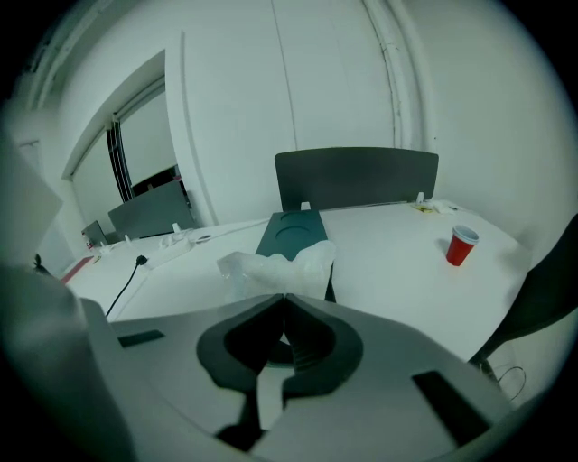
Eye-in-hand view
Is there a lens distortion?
Yes, wide fisheye distortion
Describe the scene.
A gripper with dark fingers is held over a white table in a white-walled room. On the table are a crumpled white plastic-like item, a dark green flat object, a red cup and some cables. Dark chairs or panels stand around the table, and there is a window on the left.
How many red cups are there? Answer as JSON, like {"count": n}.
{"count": 1}
Range to the spot at column 292, row 234 (inches)?
12.8
